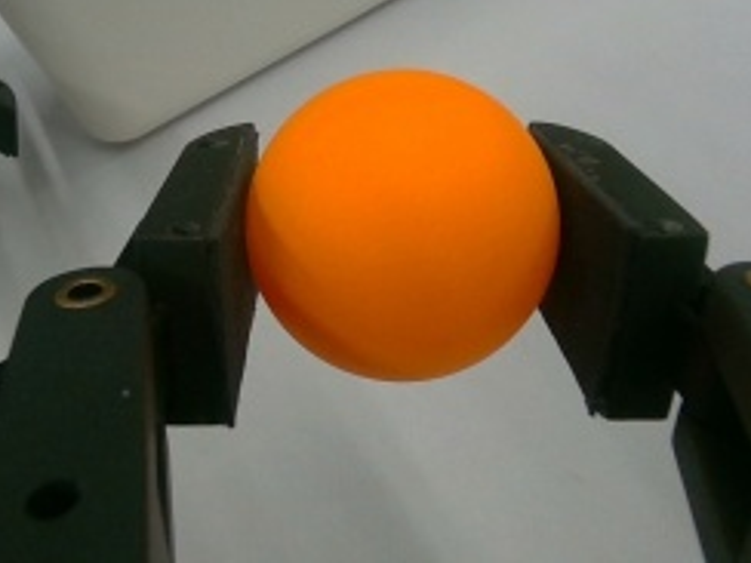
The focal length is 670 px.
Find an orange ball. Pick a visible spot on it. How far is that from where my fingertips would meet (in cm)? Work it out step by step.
Where the fingertips would meet: at (396, 232), depth ≈ 11.2 cm
Orange ball: at (404, 219), depth ≈ 7.8 cm
Forward = object depth − fingertip depth = 7.8 − 11.2 = -3.4 cm
Right of the fingertips ≈ -0.2 cm
Down from the fingertips ≈ -0.3 cm
Total distance = √(forward² + right² + down²) = √((-3.4)² + (-0.2)² + (-0.3)²) = 3.4 cm
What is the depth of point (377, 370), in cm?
8.6
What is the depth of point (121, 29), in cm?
25.5
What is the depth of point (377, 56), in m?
0.308
